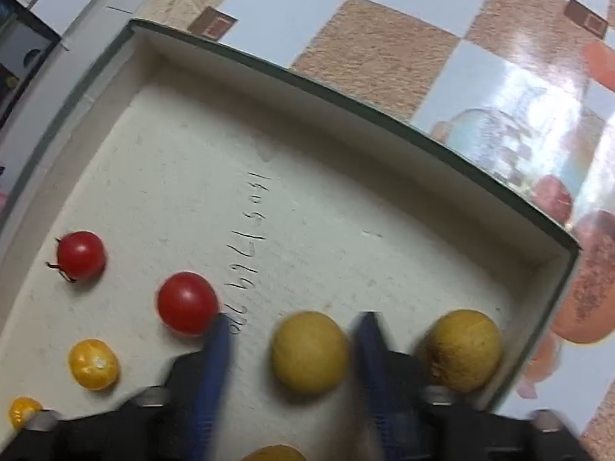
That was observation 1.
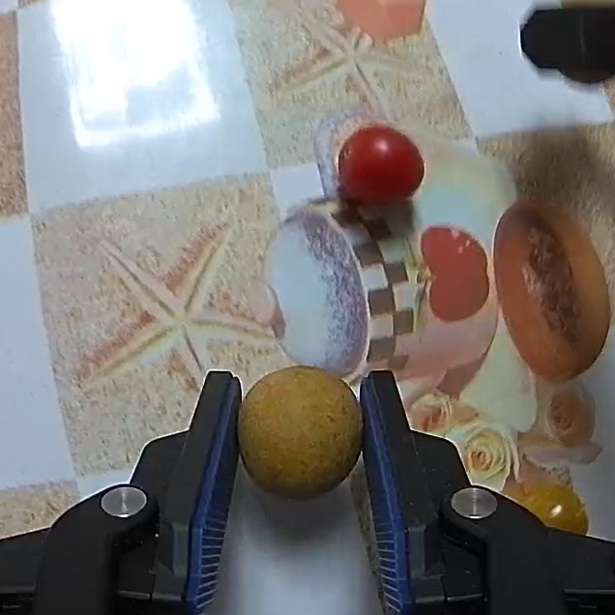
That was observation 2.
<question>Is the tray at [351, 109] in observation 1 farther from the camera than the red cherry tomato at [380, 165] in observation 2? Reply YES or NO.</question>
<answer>NO</answer>
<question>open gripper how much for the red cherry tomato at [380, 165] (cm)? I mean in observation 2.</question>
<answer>2.2 centimeters</answer>
